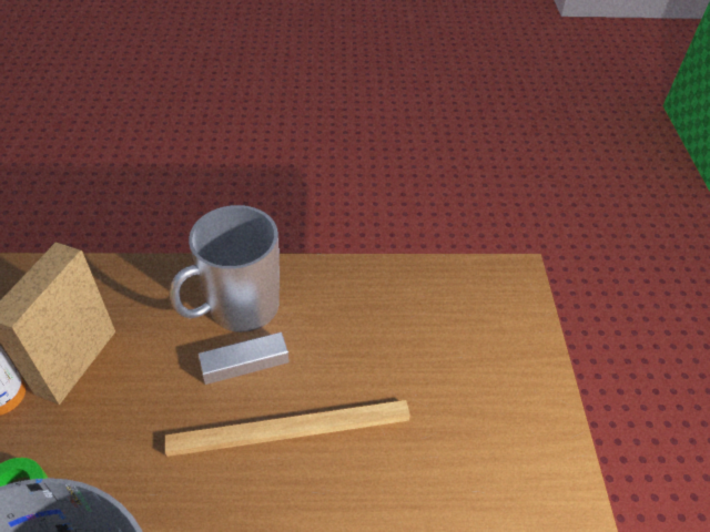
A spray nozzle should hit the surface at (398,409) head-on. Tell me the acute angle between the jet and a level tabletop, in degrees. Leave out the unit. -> 90
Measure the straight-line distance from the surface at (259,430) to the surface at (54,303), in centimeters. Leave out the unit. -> 23.3
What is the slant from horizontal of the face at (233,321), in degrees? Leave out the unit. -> 86
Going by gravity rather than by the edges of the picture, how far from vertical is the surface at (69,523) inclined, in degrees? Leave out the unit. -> 7
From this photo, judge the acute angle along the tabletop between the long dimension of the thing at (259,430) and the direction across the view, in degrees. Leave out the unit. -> 10
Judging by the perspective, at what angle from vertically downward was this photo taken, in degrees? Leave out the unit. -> 41
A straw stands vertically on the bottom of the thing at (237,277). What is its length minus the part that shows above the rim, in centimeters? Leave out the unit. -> 10.9
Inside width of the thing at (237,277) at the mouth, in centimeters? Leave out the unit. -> 8.5
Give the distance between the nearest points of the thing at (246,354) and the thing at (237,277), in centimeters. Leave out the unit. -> 2.5
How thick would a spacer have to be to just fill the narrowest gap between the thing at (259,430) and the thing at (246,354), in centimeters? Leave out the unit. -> 5.8
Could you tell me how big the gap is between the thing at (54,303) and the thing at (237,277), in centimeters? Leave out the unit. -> 7.4
